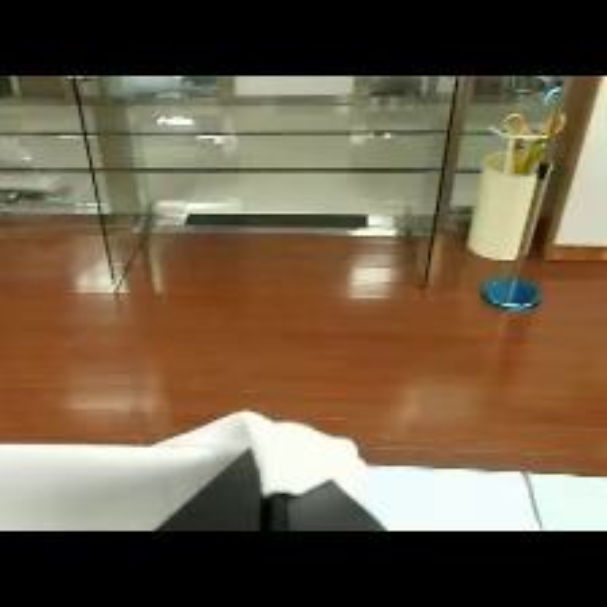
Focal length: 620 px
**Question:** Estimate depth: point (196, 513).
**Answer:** 13.8 centimetres.

